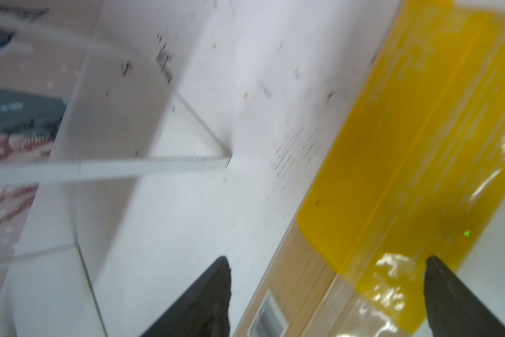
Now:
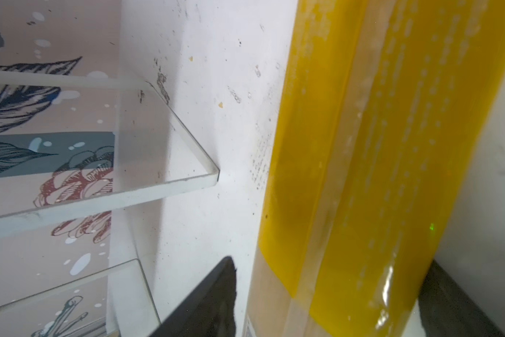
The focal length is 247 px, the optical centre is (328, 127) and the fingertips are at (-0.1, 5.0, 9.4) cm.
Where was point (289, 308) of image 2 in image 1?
[332, 282]
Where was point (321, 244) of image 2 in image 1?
[384, 228]
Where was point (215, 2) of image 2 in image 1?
[257, 3]
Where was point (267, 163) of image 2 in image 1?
[294, 155]
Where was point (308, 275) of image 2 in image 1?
[363, 254]
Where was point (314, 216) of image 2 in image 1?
[381, 204]
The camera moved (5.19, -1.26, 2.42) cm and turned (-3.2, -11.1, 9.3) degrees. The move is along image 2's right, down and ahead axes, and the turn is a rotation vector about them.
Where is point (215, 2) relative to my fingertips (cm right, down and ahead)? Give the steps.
In image 1: (257, 3)
Lens distortion: small
Without the rotation = (257, 3) rotated by (3.2, 11.1, -9.3) degrees = (286, 0)
Shift in x = 286 - 215 = 71 px
Pixels from centre = 286 - 328 = -42 px
Depth = (focal length · move right - pixels from centre · move ahead) / shift = (247 · 5.19 - (-42) · 2.42) / 71 = (1281.93 - (-101.64)) / 71 = 1383.57 / 71 = 19.5 cm
Right of the camera ≈ -8.9 cm
Down from the camera ≈ -9.3 cm
From the fingertips = (right, down, depth) - fingertips = (-8.9, -9.3, 19.5) - (-0.1, 5.0, 9.4) = (-8.8, -14.3, 10.1) cm
Between the fingers? no
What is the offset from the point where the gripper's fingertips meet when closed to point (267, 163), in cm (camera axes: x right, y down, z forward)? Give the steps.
In image 1: (294, 155)
Lens distortion: small
Without the rotation = (294, 155) rotated by (3.2, 11.1, -9.3) degrees = (346, 142)
Shift in x = 346 - 267 = 79 px
Pixels from centre = 346 - 328 = 18 px
Depth = (focal length · move right - pixels from centre · move ahead) / shift = (247 · 5.19 - 18 · 2.42) / 79 = (1281.93 - 43.56) / 79 = 1238.37 / 79 = 15.7 cm
Right of the camera ≈ -3.9 cm
Down from the camera ≈ 2.1 cm
From the fingertips = (right, down, depth) - fingertips = (-3.9, 2.1, 15.7) - (-0.1, 5.0, 9.4) = (-3.8, -2.9, 6.3) cm
Between the fingers? no
